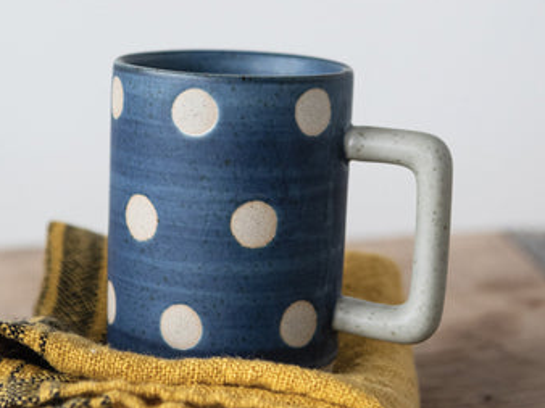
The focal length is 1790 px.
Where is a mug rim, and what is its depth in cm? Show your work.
Position in the image: (236, 71)
Edges: (115, 60), (350, 68)
Apparent span = √((350 − 115)² + (68 − 60)²) = 235 px
True span ≈ 8.6 cm
Depth = focal length × true span / apparent span = 1790 × 8.6 / 235 = 65.5 cm
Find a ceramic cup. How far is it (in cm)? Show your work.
Position in the image: (253, 210)
Edges: (112, 123), (437, 323)
Apparent span = √((437 − 112)² + (323 − 123)²) = 382 px
True span ≈ 12.8 cm
Depth = focal length × true span / apparent span = 1790 × 12.8 / 382 = 60.0 cm
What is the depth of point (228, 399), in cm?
56.3
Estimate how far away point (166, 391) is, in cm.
56.7
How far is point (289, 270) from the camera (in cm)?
59.8
